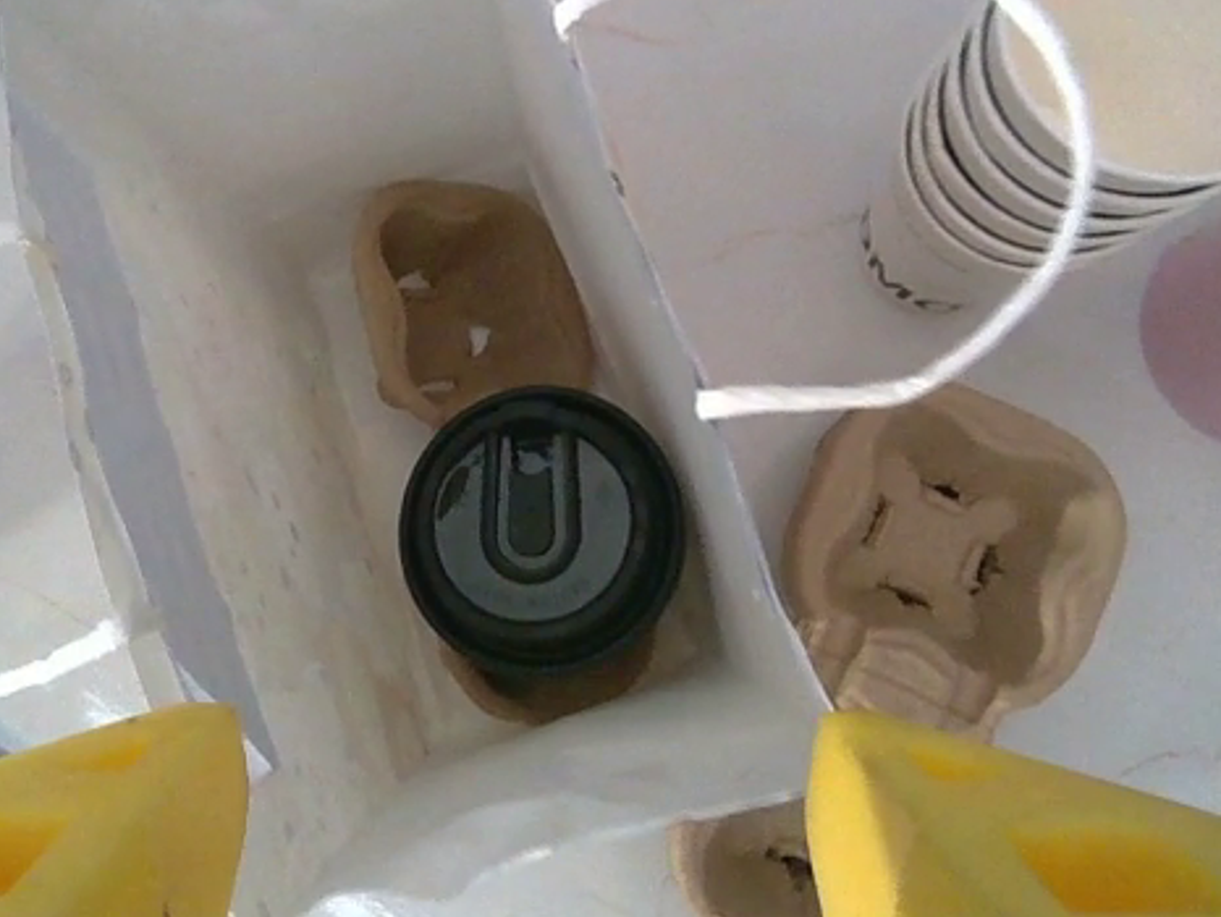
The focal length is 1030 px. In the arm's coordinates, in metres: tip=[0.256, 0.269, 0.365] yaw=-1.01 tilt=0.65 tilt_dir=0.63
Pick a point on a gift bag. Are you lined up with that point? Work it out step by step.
Gift bag: at (271, 40)
Where the gripper would land, going straight down: (563, 636)
Offset right in the picture ~ -0.075 m
Offset up in the picture ~ 0.155 m
Picture right, in the arm's axes = (cos(yaw), sin(yaw)) = (cos(-1.01), sin(-1.01)) = (0.532, -0.847)
Picture up, in the arm's axes = (-sin(yaw), cos(yaw)) = (0.847, 0.532)
Move = offset right * picture right + offset up * picture up = -0.075 * (0.532, -0.847) + 0.155 * (0.847, 0.532) = (0.091, 0.146) m
Goal = tip + move = (0.256, 0.269) + (0.091, 0.146) = (0.347, 0.415) m
Length of the move = sqrt(0.091**2 + 0.146**2) = 0.172 m
Lined up (within 0.02 m)? 0.172 >= 0.02, so no
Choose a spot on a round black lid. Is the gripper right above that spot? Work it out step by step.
Round black lid: at (546, 543)
Where the gripper would land, going straight down: (563, 636)
Offset right in the picture ~ -0.005 m
Offset up in the picture ~ 0.027 m
Picture right, in the arm's axes = (cos(yaw), sin(yaw)) = (cos(-1.01), sin(-1.01)) = (0.532, -0.847)
Picture up, in the arm's axes = (-sin(yaw), cos(yaw)) = (0.847, 0.532)
Move = offset right * picture right + offset up * picture up = -0.005 * (0.532, -0.847) + 0.027 * (0.847, 0.532) = (0.020, 0.019) m
Goal = tip + move = (0.256, 0.269) + (0.020, 0.019) = (0.276, 0.288) m
Length of the move = sqrt(0.020**2 + 0.019**2) = 0.028 m
Lined up (within 0.02 m)? 0.028 >= 0.02, so no
